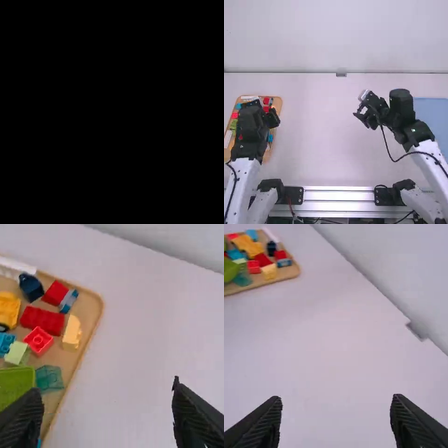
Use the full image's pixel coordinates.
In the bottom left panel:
**Is the small red brick located at (x=39, y=341) leftward or rightward of the gripper?
(A) right
(B) left**
(B)

**Is the white brick located at (x=8, y=266) leftward or rightward of the gripper?
(A) left
(B) right**
(A)

**Is the long red brick located at (x=43, y=320) leftward or rightward of the gripper?
(A) left
(B) right**
(A)

**Is the pale yellow block located at (x=71, y=333) leftward or rightward of the gripper?
(A) left
(B) right**
(A)

**fingertips to the small red brick located at (x=39, y=341), forward component along the gripper's axis only?
(A) 143 mm
(B) 286 mm
(C) 202 mm
(D) 101 mm**
(C)

